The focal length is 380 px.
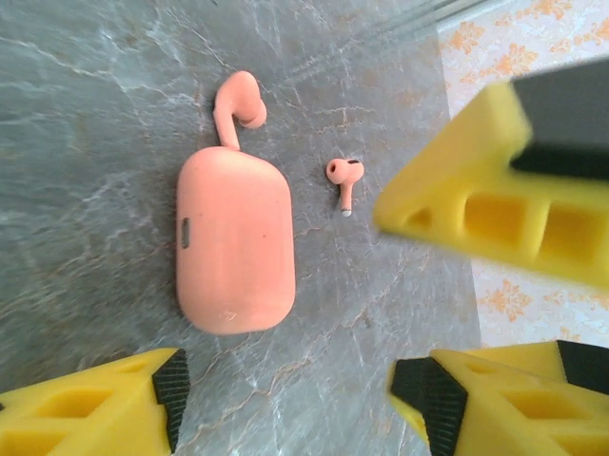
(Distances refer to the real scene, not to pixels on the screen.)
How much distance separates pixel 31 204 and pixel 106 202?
18 millimetres

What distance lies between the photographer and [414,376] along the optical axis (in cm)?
12.6

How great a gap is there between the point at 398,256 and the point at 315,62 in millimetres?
150

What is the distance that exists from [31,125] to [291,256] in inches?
3.29

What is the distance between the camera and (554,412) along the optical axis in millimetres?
69

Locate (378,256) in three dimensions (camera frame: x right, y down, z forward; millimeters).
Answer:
(52, 18, 250)

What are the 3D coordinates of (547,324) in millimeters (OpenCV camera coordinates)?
(345, 133, 517)

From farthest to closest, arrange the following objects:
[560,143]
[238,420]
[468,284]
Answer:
[468,284]
[238,420]
[560,143]

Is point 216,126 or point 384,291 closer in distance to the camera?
point 216,126

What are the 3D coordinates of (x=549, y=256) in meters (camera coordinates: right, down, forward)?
(0.044, 0.005, 0.066)

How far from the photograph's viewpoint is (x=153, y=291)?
0.109 m

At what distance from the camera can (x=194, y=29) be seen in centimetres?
13.8

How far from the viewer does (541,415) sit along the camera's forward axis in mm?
71

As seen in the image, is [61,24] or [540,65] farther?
[540,65]

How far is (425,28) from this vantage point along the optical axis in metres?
0.500

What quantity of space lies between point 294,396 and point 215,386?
0.046 metres

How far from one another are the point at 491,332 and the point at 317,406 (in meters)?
0.483

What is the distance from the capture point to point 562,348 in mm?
130

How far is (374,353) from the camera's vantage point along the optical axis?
224mm

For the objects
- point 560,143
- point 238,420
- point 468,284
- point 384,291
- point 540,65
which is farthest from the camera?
point 540,65

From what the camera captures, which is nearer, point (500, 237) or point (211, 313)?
point (500, 237)

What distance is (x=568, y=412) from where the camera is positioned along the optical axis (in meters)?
0.066
